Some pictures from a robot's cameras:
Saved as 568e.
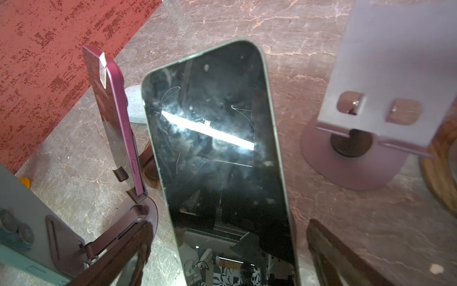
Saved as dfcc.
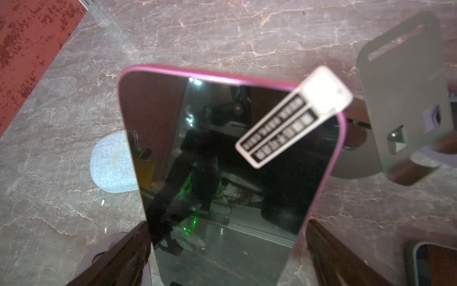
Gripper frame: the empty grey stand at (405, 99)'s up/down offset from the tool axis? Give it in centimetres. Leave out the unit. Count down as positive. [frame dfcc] -6.3
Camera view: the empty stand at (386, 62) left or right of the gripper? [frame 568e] right
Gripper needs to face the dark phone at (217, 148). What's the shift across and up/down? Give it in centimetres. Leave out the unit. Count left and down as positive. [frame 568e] [+0.3, -4.6]
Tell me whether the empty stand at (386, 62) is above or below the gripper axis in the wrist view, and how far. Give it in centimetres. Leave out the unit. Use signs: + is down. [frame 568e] -8.2
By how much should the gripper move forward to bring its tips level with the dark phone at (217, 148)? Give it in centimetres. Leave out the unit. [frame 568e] 1.0
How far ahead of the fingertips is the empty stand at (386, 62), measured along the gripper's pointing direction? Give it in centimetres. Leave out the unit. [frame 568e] 4.1
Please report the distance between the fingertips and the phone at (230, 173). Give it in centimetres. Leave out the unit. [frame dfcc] 5.5
